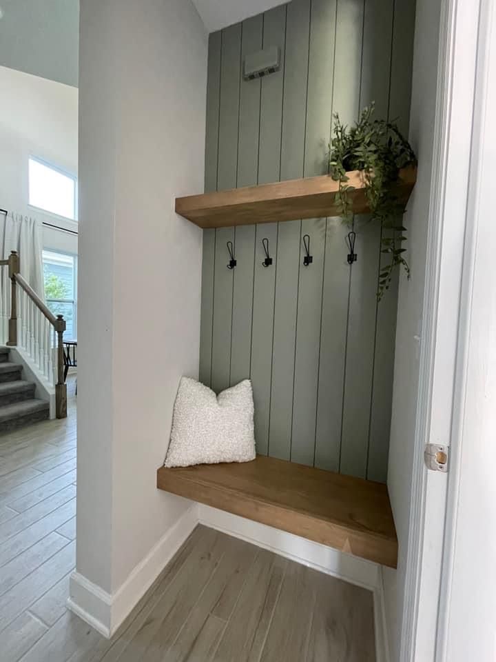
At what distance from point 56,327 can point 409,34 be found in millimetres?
3849

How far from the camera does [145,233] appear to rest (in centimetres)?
111

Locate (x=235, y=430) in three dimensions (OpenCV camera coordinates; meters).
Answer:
(-0.06, 0.47, 1.35)

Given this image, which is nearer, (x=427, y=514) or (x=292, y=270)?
(x=427, y=514)

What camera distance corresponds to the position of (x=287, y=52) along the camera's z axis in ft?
4.30

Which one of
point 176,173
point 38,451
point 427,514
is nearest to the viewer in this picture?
point 427,514

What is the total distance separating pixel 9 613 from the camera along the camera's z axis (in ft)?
3.61

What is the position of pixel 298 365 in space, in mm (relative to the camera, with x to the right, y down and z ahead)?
(244, 168, 1360)

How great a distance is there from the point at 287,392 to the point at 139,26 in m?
1.59

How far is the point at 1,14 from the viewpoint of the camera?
156 cm

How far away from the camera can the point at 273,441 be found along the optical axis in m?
1.43

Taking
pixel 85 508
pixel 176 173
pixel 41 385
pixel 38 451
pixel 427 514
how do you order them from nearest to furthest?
pixel 427 514
pixel 85 508
pixel 176 173
pixel 38 451
pixel 41 385

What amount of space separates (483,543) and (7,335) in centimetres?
494

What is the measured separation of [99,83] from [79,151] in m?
0.24

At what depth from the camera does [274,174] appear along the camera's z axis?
1.36m

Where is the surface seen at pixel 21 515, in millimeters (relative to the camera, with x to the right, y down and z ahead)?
(-1319, 1071, 1642)

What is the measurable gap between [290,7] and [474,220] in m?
1.50

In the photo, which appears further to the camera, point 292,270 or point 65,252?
point 65,252

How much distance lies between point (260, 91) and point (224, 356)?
1.32 meters

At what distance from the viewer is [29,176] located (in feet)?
15.1

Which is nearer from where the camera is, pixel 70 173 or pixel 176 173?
pixel 176 173

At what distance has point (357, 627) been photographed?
1.09 m

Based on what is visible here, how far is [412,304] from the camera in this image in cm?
84
